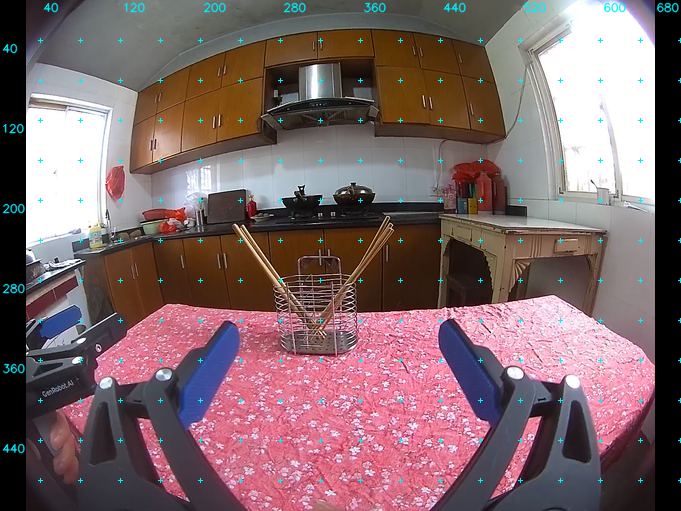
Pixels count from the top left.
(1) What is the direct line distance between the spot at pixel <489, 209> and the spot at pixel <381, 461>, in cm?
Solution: roughly 187.3 cm
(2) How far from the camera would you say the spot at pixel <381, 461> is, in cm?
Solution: roughly 18.3 cm
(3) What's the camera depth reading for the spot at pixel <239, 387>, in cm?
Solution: roughly 30.1 cm
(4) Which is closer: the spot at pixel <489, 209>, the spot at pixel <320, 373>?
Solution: the spot at pixel <320, 373>
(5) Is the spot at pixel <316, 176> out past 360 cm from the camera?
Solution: no
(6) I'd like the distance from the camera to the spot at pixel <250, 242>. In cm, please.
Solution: roughly 39.7 cm
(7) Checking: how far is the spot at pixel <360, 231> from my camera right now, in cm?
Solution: roughly 148.6 cm
